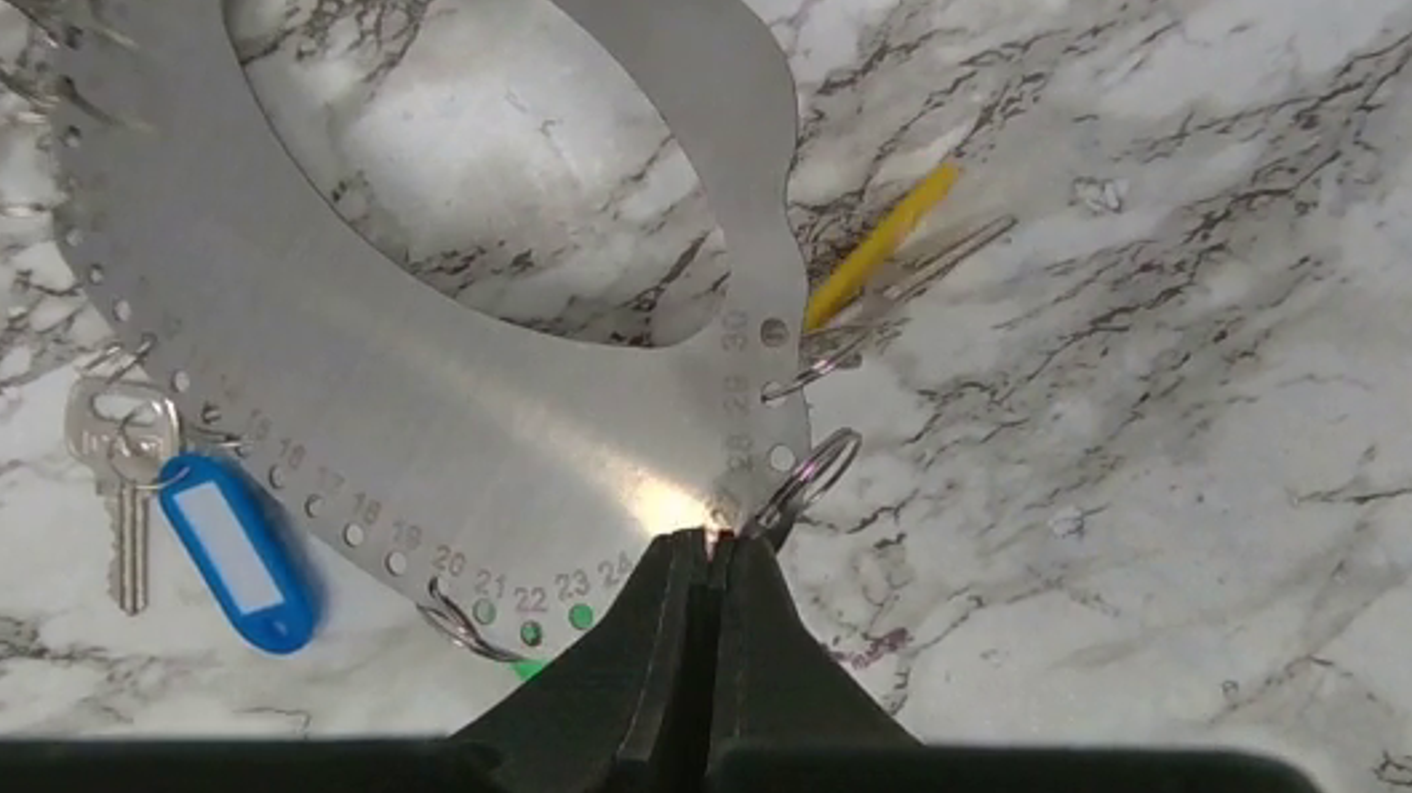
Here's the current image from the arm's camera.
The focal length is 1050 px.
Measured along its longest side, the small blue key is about 2 inches.
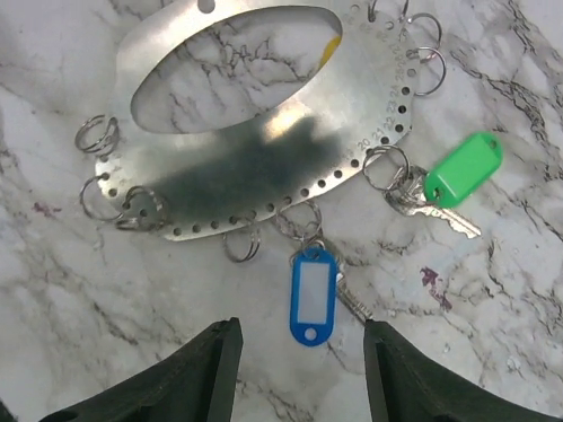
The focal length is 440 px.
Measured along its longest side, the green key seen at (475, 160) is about 2 inches.
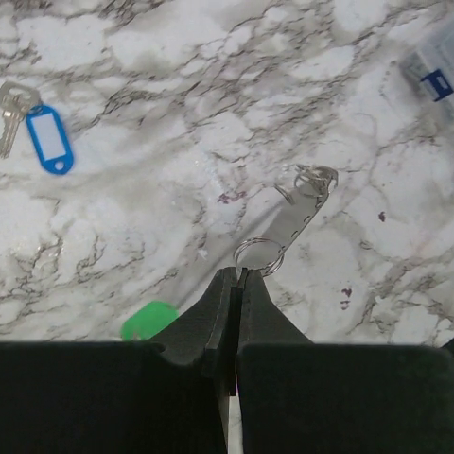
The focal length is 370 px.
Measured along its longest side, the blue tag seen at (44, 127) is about 2 inches.
